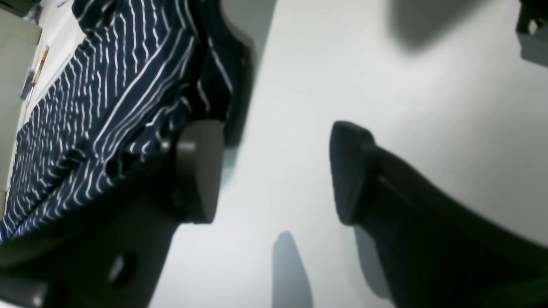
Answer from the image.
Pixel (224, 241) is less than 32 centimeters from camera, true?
yes
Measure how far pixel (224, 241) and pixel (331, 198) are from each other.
9.3 centimeters
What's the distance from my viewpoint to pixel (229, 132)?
21.4 centimeters
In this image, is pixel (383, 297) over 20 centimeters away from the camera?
no
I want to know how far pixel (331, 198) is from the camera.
15.2 centimeters
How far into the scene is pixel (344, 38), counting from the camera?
17.3 centimeters
